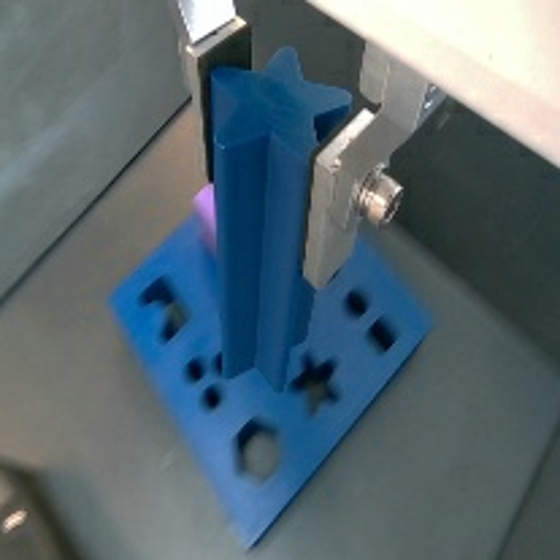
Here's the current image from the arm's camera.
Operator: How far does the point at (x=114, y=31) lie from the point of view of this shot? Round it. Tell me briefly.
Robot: About 51 cm.
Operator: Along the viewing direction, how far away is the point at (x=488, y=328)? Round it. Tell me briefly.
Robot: Looks like 46 cm.
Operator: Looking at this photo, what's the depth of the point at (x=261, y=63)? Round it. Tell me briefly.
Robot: About 53 cm.
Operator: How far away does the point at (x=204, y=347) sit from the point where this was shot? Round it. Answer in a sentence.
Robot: It's roughly 40 cm from the lens.
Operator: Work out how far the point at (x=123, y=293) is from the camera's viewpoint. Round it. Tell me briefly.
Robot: About 42 cm.
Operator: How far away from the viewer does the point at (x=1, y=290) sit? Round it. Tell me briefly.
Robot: Around 47 cm.
